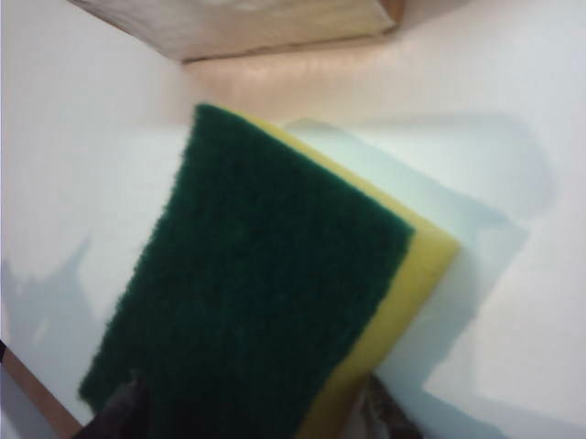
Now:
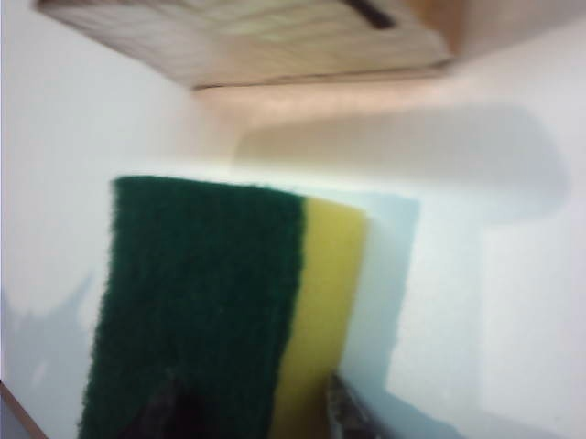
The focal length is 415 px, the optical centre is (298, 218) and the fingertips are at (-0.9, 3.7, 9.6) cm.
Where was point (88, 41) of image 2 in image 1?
[85, 15]
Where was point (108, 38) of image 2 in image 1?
[102, 12]
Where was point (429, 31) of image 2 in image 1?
[374, 0]
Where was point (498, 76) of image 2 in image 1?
[432, 41]
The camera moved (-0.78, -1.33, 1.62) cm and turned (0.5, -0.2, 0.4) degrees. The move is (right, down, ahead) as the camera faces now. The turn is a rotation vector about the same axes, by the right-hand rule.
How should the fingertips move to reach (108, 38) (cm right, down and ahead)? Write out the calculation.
In image 1: (102, 12)
Lens distortion: small
With the camera's turn undone = (102, 12) rotated by (-0.5, 0.2, -0.4) degrees = (103, 18)
Parallax in y = 18 - 38 = -20 px
Pixels from centre = 18 - 218 = -200 px
Depth = (focal length * move down - pixels from centre * move ahead) / parallax = (415 * (-1.33) - (-200) * 1.62) / (-20) = (-551.95 - (-324)) / (-20) = -227.95 / (-20) = 11.4 cm
Right of the camera = (x - centre x) * depth / focal length = (108 - 298) * 11.4 / 415 = -5.2 cm
Down from the camera = (y - centre y) * depth / focal length = (38 - 218) * 11.4 / 415 = -4.9 cm
Offset = (right, down, depth) - fingertips = (-5.2, -4.9, 11.4) - (-0.9, 3.7, 9.6) = (-4.3, -8.6, 1.8) cm
Between the fingers? no
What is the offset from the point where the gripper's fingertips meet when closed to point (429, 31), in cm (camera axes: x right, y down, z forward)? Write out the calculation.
In image 1: (374, 0)
Lens distortion: small
With the camera's turn undone = (374, 0) rotated by (-0.5, 0.2, -0.4) degrees = (374, 4)
Parallax in x = 374 - 429 = -55 px
Pixels from centre = 374 - 298 = 76 px
Depth = (focal length * move right - pixels from centre * move ahead) / parallax = (415 * (-0.78) - 76 * 1.62) / (-55) = (-323.7 - 123.12) / (-55) = -446.82 / (-55) = 8.1 cm
Right of the camera = (x - centre x) * depth / focal length = (429 - 298) * 8.1 / 415 = 2.6 cm
Down from the camera = (y - centre y) * depth / focal length = (31 - 218) * 8.1 / 415 = -3.6 cm
Offset = (right, down, depth) - fingertips = (2.6, -3.6, 8.1) - (-0.9, 3.7, 9.6) = (3.5, -7.3, -1.5) cm
Between the fingers? no
